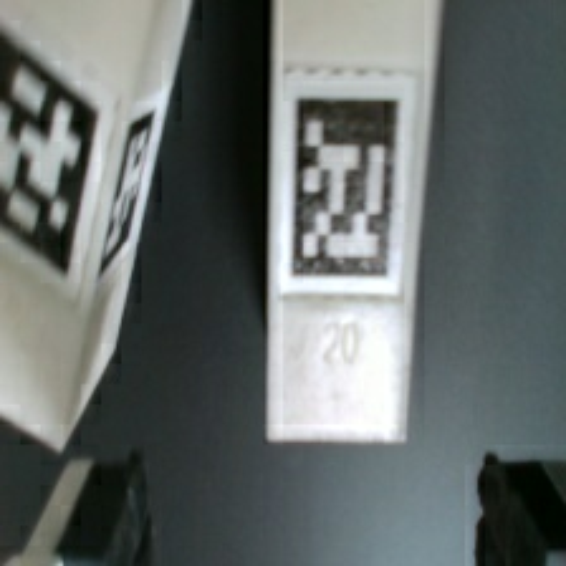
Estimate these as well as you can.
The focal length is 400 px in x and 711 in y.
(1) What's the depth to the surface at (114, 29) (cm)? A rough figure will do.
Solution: 7cm.
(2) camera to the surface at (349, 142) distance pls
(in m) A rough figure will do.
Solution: 0.07m.
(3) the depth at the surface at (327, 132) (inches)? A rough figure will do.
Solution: 3in.
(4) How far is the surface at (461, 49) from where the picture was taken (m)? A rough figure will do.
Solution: 0.10m.
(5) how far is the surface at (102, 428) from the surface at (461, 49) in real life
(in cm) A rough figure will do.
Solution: 11cm.
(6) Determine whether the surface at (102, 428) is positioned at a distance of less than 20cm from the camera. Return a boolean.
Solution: True
